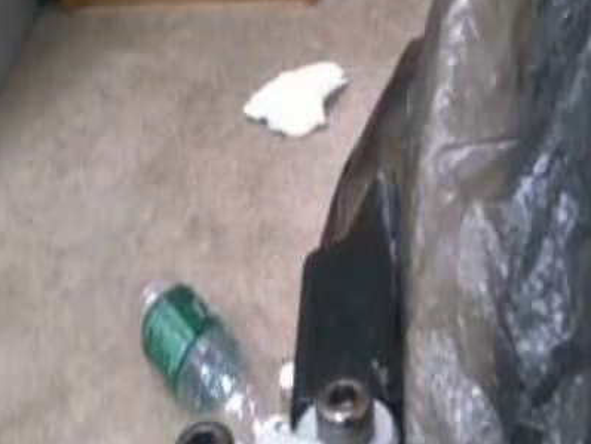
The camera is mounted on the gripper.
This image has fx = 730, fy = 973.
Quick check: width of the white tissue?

About 11.4 cm.

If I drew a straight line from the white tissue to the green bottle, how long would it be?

That's roughly 35.3 cm.

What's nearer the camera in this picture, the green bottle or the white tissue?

The green bottle is closer to the camera.

